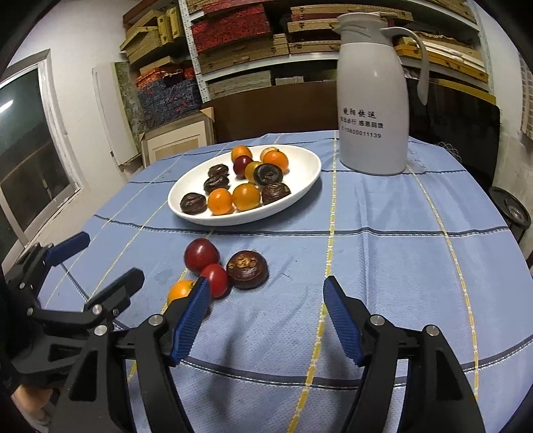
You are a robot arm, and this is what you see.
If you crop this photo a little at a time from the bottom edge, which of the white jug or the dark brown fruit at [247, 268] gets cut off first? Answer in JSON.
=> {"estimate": "the dark brown fruit"}
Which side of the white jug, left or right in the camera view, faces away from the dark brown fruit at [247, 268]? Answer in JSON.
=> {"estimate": "right"}
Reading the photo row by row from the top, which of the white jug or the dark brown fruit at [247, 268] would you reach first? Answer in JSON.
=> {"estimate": "the white jug"}
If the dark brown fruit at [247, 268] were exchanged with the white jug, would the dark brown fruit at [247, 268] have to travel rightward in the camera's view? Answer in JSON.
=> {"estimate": "yes"}
